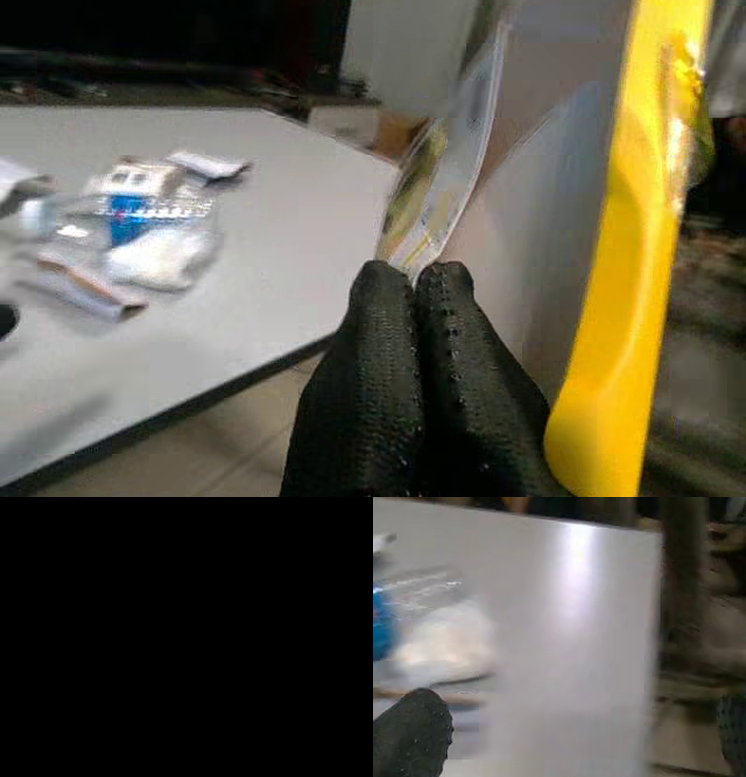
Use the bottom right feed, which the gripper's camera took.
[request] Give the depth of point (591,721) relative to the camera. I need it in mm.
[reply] Its depth is about 255 millimeters.
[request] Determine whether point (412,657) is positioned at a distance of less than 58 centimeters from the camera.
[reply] Yes
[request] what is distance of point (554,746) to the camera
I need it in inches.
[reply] Close to 9.2 inches.
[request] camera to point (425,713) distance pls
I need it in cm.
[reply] Around 8.4 centimeters.
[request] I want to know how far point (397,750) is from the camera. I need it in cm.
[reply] 6.9 centimeters.
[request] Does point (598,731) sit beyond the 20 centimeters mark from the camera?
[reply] Yes
